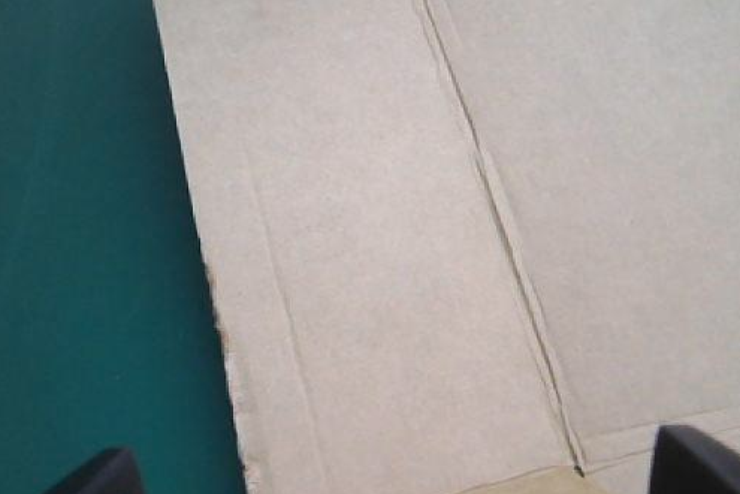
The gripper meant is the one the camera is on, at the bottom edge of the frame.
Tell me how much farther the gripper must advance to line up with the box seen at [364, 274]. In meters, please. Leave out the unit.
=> 0.143
